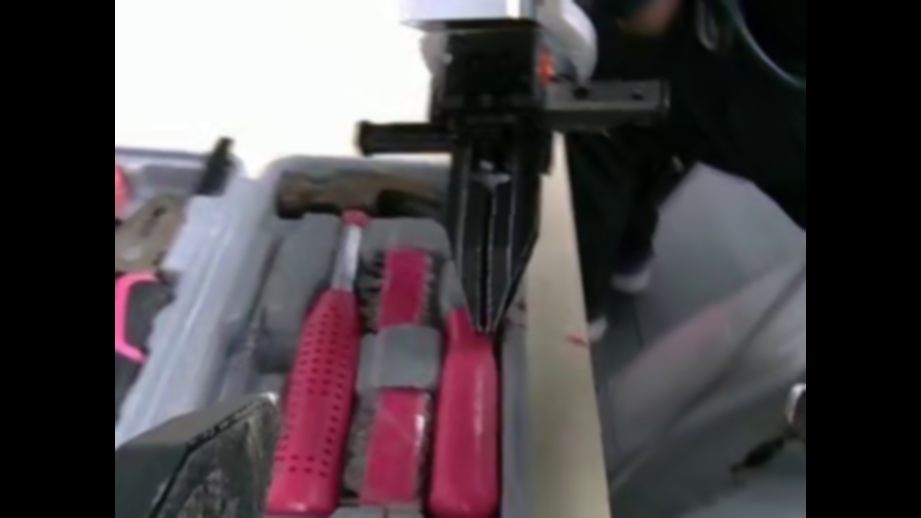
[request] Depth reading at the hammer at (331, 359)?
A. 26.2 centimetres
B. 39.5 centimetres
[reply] A
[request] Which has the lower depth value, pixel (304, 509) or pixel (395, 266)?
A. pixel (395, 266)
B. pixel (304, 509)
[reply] B
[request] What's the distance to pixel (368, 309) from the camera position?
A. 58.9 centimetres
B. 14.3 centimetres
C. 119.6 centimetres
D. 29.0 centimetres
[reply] D
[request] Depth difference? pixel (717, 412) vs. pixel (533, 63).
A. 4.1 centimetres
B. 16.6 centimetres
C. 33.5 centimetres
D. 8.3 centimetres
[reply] B
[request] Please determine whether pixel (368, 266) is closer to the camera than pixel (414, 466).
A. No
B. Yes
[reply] A
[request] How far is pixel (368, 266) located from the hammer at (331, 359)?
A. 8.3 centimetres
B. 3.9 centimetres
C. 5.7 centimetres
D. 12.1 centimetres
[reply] C
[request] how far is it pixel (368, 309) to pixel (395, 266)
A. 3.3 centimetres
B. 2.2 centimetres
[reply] B
